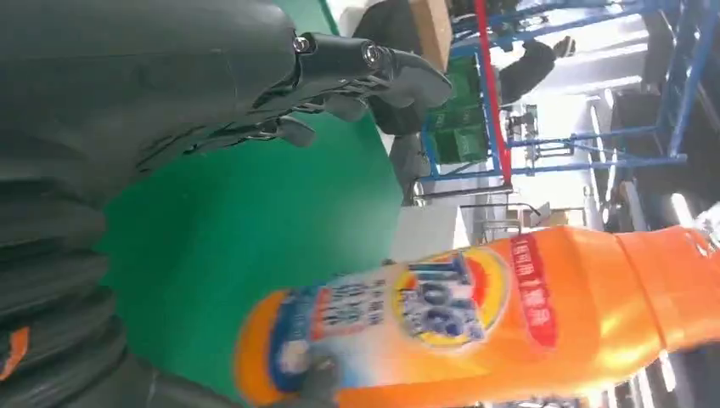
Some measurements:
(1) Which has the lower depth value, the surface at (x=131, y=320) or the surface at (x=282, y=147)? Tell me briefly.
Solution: The surface at (x=131, y=320) is the nearer one.
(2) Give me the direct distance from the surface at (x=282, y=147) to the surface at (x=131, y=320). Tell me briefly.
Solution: Just about 29.1 cm.
